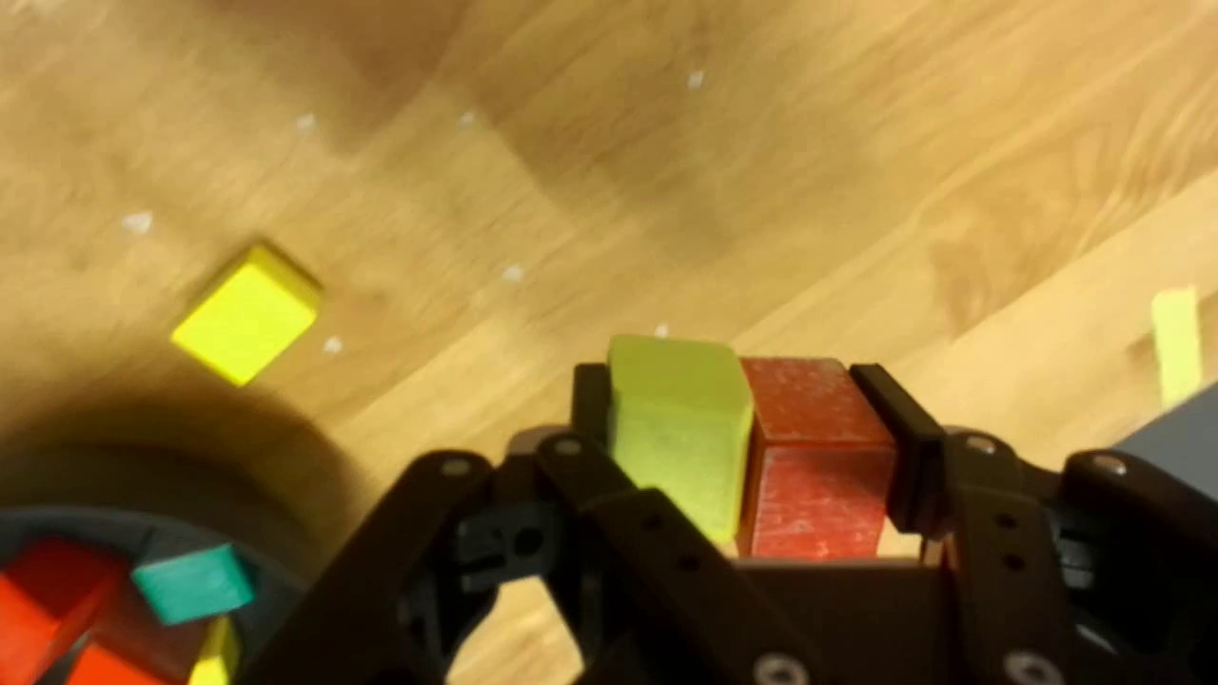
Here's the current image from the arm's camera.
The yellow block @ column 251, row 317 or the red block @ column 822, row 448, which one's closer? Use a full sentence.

Of the red block @ column 822, row 448 and the yellow block @ column 251, row 317, the one in front from the camera's view is the red block.

